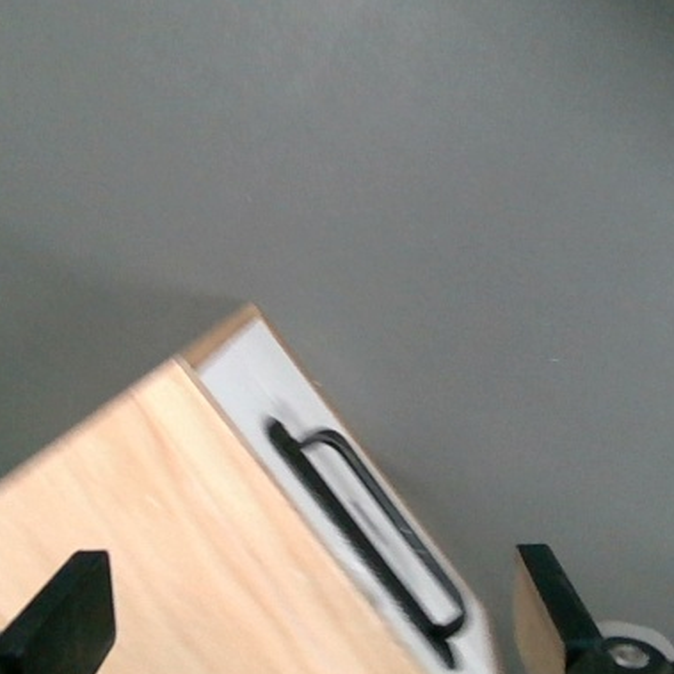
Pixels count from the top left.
Check whether the drawer handle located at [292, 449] sits less than 400 millimetres away from the jaw tips. Answer: Yes
